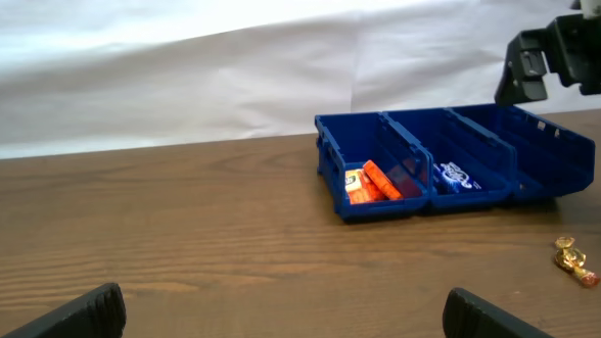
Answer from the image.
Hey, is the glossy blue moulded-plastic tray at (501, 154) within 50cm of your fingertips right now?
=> yes
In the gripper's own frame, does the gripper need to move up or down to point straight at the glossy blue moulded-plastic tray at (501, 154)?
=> down
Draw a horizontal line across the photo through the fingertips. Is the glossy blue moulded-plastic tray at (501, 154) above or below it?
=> above
